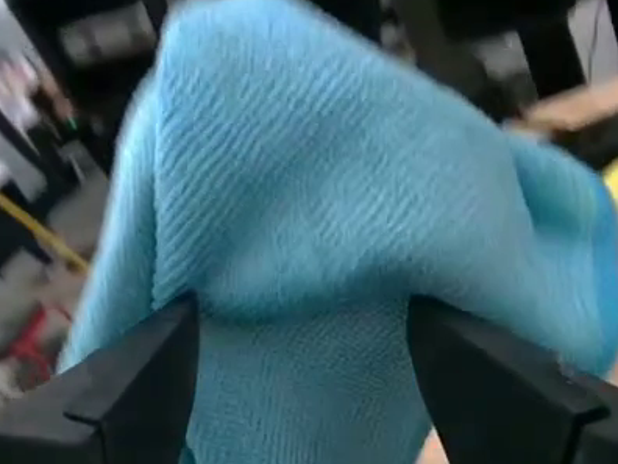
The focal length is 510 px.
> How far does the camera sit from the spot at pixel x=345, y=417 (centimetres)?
Somewhere near 11.9 centimetres.
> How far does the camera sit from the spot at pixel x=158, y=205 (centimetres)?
Somewhere near 9.7 centimetres.
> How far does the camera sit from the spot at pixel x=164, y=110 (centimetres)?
Somewhere near 9.4 centimetres.
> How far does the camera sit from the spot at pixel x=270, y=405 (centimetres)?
Somewhere near 11.4 centimetres.
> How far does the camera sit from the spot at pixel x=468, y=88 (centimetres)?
Somewhere near 50.0 centimetres.
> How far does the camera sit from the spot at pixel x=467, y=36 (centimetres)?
Somewhere near 17.9 centimetres.
